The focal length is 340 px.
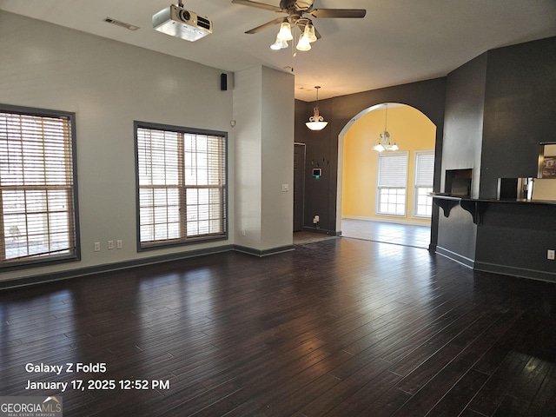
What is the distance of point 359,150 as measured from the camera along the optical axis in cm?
1117

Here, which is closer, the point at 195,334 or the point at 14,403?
the point at 14,403

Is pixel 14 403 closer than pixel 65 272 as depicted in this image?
Yes

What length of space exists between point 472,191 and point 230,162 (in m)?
4.01

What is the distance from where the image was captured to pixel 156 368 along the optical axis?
7.82 feet

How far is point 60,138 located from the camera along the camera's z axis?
4301 millimetres

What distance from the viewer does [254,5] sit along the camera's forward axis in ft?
10.0

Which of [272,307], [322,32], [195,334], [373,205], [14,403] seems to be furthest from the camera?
[373,205]

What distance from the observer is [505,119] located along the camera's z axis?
15.7ft

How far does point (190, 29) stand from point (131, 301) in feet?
9.16

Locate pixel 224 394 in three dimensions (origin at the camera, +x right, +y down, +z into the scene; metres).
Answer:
(-0.33, 1.15, 2.11)

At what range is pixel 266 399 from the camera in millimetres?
2070

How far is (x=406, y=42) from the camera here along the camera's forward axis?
179 inches

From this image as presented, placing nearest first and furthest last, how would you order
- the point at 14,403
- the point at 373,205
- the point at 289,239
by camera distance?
the point at 14,403 → the point at 289,239 → the point at 373,205

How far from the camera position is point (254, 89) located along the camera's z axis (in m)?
5.79

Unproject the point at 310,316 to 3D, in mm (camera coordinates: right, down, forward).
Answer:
(317, 1052, 3324)

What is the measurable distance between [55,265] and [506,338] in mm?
4991

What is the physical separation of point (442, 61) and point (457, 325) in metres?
4.14

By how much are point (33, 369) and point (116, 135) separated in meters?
3.26

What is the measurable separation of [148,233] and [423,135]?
26.2 ft

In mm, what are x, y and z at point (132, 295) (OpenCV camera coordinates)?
(-1636, 982, 3842)

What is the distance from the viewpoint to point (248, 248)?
20.0ft

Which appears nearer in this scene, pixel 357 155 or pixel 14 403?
pixel 14 403
